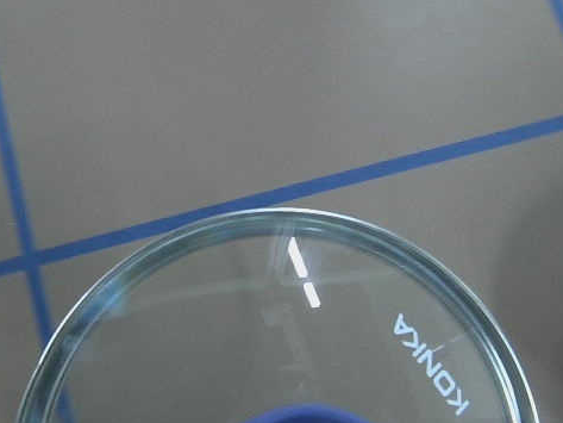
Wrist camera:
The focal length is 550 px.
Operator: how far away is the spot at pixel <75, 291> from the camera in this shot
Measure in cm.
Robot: The camera is 36.6 cm from the spot at pixel <75, 291>.
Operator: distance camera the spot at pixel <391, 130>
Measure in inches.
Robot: Around 15.1 in.
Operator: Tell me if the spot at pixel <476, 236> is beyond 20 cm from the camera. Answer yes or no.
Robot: Yes.
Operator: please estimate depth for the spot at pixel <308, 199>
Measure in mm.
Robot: I'd estimate 376 mm.
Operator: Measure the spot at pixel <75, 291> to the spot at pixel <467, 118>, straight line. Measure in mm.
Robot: I get 289 mm.
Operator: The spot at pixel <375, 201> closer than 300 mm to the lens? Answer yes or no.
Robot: No.
